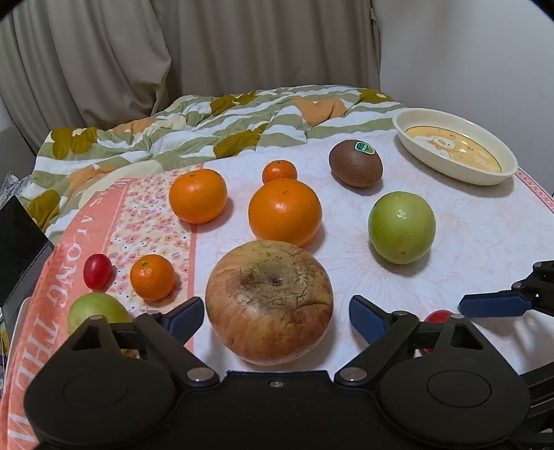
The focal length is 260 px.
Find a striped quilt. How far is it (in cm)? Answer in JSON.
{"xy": [245, 114], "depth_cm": 90.8}
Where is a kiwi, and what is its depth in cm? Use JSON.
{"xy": [355, 161], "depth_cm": 23.7}
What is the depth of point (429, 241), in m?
0.169
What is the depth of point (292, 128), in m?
0.705
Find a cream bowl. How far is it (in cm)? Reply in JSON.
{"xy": [410, 117], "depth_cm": 33.5}
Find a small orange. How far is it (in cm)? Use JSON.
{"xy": [197, 196], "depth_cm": 22.0}
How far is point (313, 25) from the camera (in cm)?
100.5
